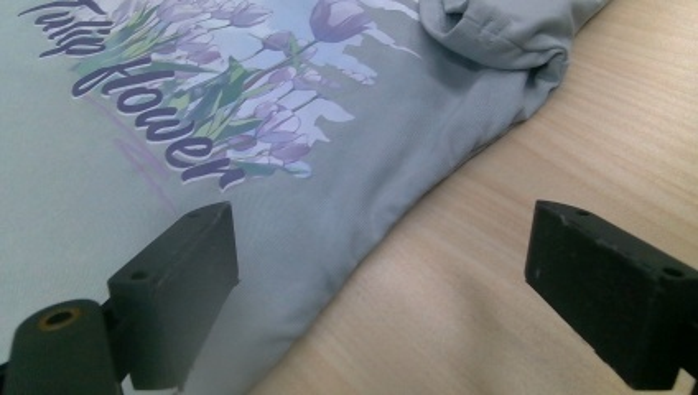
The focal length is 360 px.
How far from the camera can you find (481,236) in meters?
0.132

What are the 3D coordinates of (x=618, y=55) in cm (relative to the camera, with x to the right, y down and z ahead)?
(13.6, -7.2, 17.9)

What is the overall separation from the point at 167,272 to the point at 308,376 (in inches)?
2.66

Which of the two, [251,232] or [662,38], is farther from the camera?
[662,38]

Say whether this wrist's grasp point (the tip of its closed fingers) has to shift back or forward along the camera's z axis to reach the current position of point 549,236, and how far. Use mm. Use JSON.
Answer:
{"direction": "back", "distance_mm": 31}

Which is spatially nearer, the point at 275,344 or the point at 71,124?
the point at 275,344

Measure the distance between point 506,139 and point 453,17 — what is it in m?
0.071

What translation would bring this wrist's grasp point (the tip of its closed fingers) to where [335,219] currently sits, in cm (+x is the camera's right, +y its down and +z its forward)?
(-1.4, 0.2, 1.8)

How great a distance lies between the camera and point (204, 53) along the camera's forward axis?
18.6 centimetres

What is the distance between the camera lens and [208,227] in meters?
0.077

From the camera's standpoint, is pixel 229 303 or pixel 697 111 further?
pixel 697 111

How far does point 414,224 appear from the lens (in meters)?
0.135

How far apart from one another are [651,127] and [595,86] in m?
0.030

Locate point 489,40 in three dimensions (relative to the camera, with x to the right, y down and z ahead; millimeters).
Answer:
(59, -66, 149)

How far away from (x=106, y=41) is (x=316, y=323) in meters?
0.192

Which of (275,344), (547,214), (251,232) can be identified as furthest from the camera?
(251,232)

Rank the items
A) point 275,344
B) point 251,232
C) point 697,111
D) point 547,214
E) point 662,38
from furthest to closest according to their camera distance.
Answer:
point 662,38, point 697,111, point 251,232, point 275,344, point 547,214

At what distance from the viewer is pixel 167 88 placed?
0.175 meters

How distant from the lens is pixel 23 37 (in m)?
0.199

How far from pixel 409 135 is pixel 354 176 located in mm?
30

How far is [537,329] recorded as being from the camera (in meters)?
0.115

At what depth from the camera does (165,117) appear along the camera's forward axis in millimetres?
166

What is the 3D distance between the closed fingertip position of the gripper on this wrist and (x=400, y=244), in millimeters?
25

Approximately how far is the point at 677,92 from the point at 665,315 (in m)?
0.162

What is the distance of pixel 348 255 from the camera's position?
122mm

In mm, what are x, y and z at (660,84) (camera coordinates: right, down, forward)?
(148, -53, 168)

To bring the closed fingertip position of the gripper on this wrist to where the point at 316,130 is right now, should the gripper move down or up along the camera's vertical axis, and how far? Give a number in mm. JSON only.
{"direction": "up", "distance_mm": 35}
